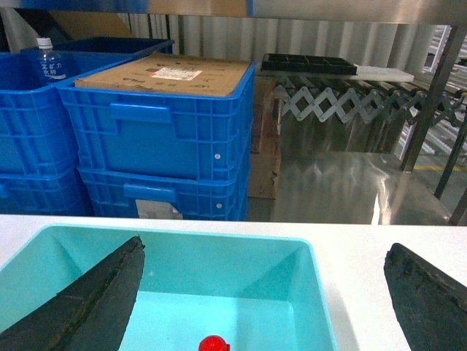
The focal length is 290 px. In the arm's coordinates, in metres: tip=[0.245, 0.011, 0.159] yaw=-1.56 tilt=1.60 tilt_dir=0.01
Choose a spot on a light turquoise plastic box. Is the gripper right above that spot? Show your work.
Light turquoise plastic box: pixel (250, 290)
Where the gripper would land: below the image
Error right in the image ~ 0.008 m
Error up in the image ~ 0.181 m
Image right, in the arm's axes = (cos(yaw), sin(yaw)) = (cos(-1.56), sin(-1.56)) = (0.011, -1.000)
Image up, in the arm's axes = (-sin(yaw), cos(yaw)) = (1.000, 0.011)
Move = error right * image right + error up * image up = 0.008 * (0.011, -1.000) + 0.181 * (1.000, 0.011) = (0.181, -0.006) m
Goal = tip + move = (0.245, 0.011) + (0.181, -0.006) = (0.426, 0.005) m
Distance to move = sqrt(0.181**2 + (-0.006)**2) = 0.181 m
Lined up (within 0.02 m)? 0.181 >= 0.02, so no
